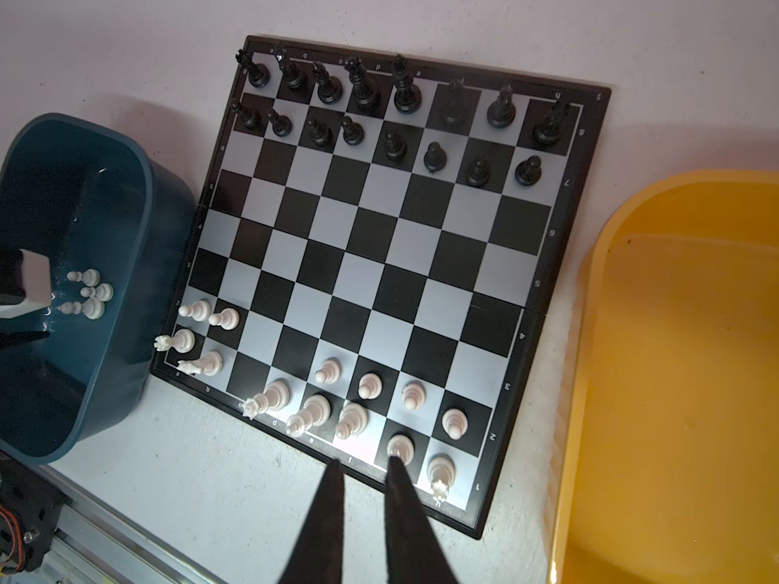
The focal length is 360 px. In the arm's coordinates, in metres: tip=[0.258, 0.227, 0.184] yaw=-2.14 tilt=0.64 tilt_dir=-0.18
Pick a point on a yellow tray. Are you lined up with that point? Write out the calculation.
Yellow tray: pixel (721, 488)
Where the gripper would land, going straight down: (418, 381)
Offset right in the image: about 0.172 m
Offset up in the image: about -0.054 m
Image right, in the arm's axes = (cos(yaw), sin(yaw)) = (cos(-2.14), sin(-2.14)) = (-0.539, -0.842)
Image up, in the arm's axes = (-sin(yaw), cos(yaw)) = (0.842, -0.539)
Move = offset right * image right + offset up * image up = 0.172 * (-0.539, -0.842) + (-0.054) * (0.842, -0.539) = (-0.138, -0.116) m
Target = tip + move = (0.258, 0.227) + (-0.138, -0.116) = (0.120, 0.111) m
Length of the move = sqrt((-0.138)^2 + (-0.116)^2) = 0.180 m
Lined up (within 0.02 m)? 0.180 >= 0.02, so no
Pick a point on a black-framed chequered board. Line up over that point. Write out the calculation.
Black-framed chequered board: pixel (380, 266)
Where the gripper would land, going straight down: (418, 381)
Offset right in the image: about -0.025 m
Offset up in the image: about 0.074 m
Image right, in the arm's axes = (cos(yaw), sin(yaw)) = (cos(-2.14), sin(-2.14)) = (-0.539, -0.842)
Image up, in the arm's axes = (-sin(yaw), cos(yaw)) = (0.842, -0.539)
Move = offset right * image right + offset up * image up = -0.025 * (-0.539, -0.842) + 0.074 * (0.842, -0.539) = (0.076, -0.019) m
Target = tip + move = (0.258, 0.227) + (0.076, -0.019) = (0.334, 0.208) m
Length of the move = sqrt(0.076^2 + (-0.019)^2) = 0.078 m
Already lined up (within 0.02 m)? 0.078 >= 0.02, so no
